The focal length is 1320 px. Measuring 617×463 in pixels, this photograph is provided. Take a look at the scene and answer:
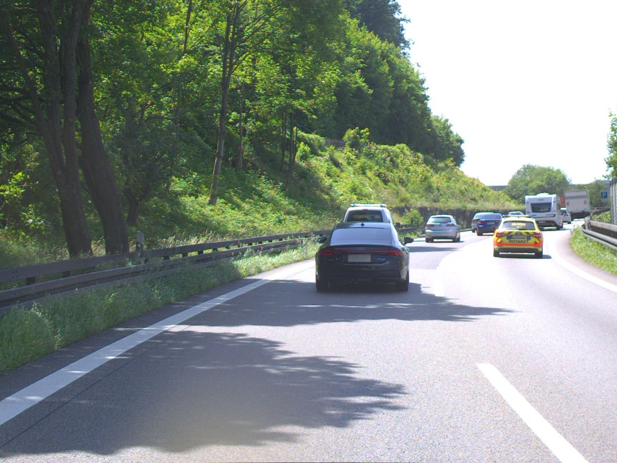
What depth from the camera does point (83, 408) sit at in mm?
10473

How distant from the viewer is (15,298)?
15155 mm

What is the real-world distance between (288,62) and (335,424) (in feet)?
233

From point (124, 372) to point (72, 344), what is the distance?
2361 mm

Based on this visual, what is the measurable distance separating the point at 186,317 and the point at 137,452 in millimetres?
11239

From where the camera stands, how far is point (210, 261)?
29.7m

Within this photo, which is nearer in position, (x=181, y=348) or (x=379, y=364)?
(x=379, y=364)

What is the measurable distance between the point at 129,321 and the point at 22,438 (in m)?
9.62

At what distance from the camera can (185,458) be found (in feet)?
27.5

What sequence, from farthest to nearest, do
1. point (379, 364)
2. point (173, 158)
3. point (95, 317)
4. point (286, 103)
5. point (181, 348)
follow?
point (286, 103), point (173, 158), point (95, 317), point (181, 348), point (379, 364)

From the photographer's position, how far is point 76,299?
639 inches

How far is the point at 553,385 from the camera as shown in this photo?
485 inches

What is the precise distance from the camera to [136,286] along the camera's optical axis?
69.3 feet

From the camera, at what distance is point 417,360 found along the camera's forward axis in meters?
14.5

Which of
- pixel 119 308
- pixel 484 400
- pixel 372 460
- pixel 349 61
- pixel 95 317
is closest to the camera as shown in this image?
pixel 372 460

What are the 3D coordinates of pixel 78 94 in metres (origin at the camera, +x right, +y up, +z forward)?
(-4.75, 2.81, 27.24)

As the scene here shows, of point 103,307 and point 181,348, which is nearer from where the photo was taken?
point 181,348

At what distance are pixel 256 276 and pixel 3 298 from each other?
1829cm

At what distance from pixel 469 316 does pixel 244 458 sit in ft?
41.2

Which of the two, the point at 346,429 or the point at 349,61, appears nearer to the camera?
the point at 346,429

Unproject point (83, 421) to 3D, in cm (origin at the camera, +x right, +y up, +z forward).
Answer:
(-166, -139, 975)

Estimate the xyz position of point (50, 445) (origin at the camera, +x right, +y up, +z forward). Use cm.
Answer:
(-171, -141, 876)

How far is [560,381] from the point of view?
12.7 m
